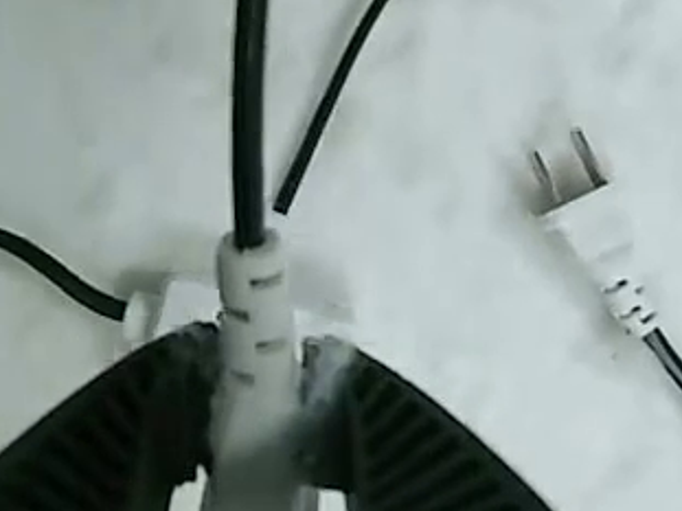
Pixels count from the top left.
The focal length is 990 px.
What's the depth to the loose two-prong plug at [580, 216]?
The loose two-prong plug at [580, 216] sits about 9.8 in away.
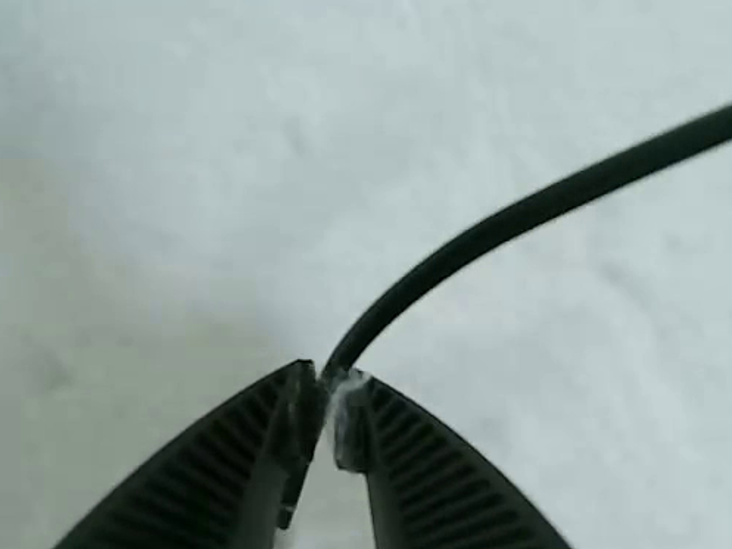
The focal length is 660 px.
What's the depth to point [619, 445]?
Point [619, 445] sits about 6.1 in away.
